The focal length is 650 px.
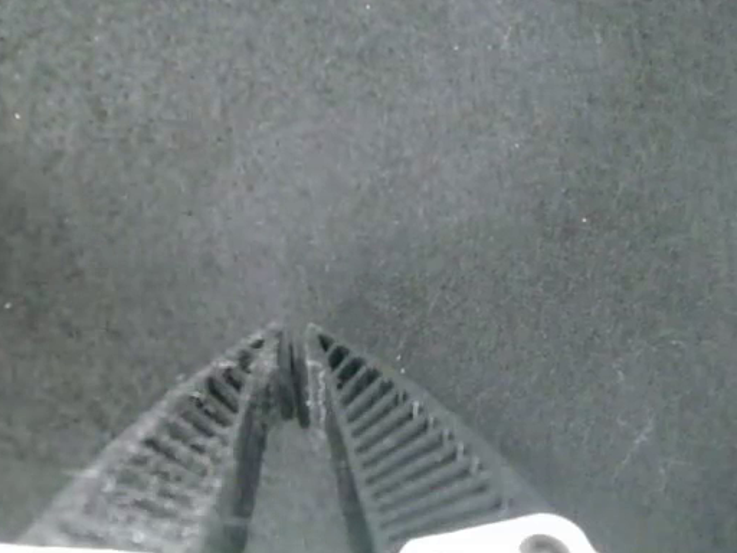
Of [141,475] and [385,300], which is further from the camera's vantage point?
[385,300]

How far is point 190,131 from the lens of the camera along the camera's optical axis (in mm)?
168

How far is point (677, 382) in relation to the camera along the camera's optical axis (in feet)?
0.58

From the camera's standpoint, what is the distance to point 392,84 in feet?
0.57

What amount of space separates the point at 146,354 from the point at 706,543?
153 millimetres

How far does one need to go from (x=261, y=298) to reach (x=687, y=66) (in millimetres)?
131

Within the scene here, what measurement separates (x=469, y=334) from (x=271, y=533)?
2.80 inches

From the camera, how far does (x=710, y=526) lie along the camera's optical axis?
0.18 metres

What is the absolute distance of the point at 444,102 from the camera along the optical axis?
0.571 feet

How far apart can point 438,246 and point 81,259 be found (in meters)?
0.09

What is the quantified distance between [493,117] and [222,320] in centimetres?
8.9

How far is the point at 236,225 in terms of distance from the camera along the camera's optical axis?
0.17m

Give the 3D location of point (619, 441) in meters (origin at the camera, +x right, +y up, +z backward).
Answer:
(0.065, -0.043, -0.175)

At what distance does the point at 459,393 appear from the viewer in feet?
0.56

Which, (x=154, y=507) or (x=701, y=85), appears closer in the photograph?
(x=154, y=507)

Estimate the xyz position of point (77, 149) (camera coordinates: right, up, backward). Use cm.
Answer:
(-7.5, 3.3, -16.5)

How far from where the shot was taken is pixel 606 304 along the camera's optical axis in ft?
0.58

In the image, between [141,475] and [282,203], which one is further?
[282,203]

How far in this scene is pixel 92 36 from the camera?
0.546 feet

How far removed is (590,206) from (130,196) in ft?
0.40

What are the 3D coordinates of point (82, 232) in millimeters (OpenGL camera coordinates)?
(-73, 11, -165)
